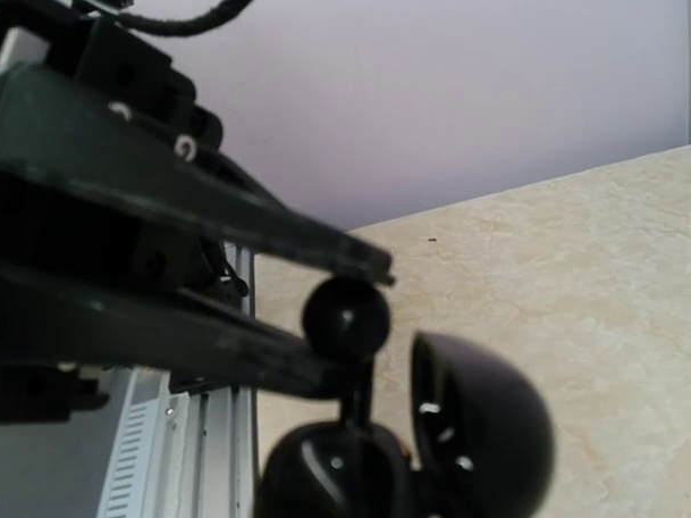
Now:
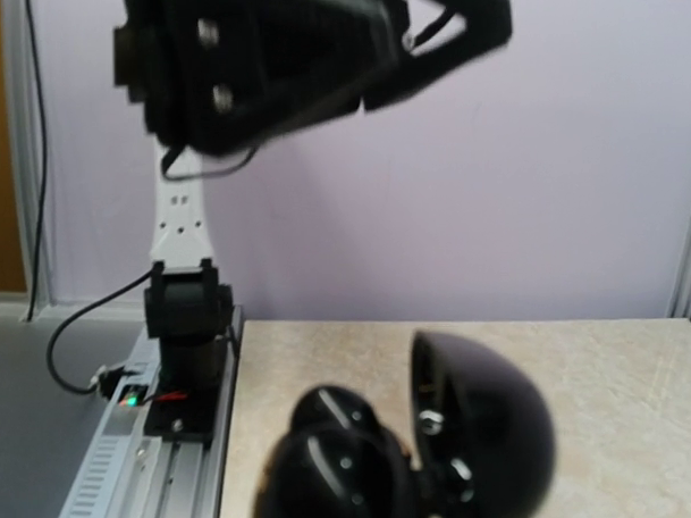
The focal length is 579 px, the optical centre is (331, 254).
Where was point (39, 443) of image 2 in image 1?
[72, 430]
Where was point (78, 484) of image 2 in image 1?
[115, 459]
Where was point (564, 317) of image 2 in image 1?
[581, 169]
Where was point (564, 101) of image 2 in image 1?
out of view
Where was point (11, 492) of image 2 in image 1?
[53, 484]
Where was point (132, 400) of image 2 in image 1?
hidden
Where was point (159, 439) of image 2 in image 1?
[186, 393]
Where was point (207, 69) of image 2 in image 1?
moved
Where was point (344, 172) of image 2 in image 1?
[311, 77]
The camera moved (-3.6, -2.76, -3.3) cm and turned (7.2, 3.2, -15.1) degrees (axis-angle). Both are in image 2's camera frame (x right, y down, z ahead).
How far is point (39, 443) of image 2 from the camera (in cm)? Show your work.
Same point in image 1: (72, 430)
Lens distortion: too large to triangulate
Depth by eye ≈ 51.2 cm
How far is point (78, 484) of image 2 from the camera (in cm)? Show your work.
Same point in image 1: (115, 459)
Lens distortion: too large to triangulate
Depth by eye ≈ 46.5 cm
